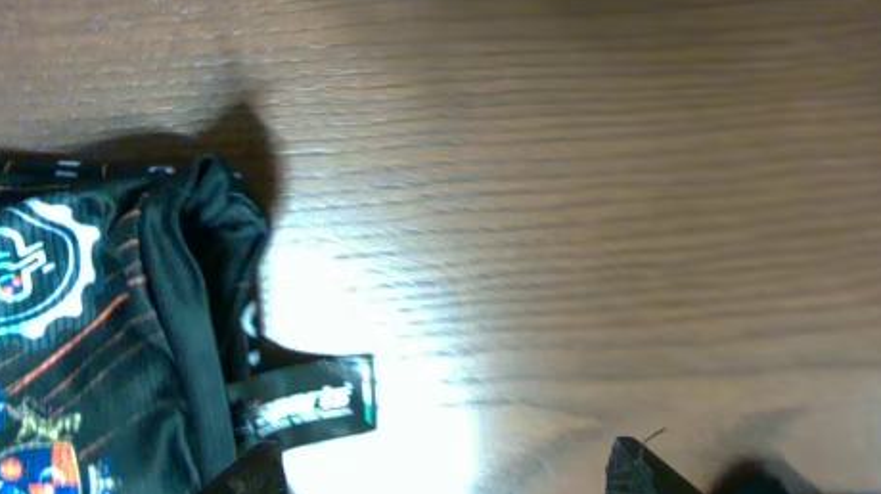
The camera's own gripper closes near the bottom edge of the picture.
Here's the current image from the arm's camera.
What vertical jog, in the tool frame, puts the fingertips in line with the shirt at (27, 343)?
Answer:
It's 0.026 meters down.
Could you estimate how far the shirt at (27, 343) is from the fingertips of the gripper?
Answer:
Estimated at 0.151 meters.
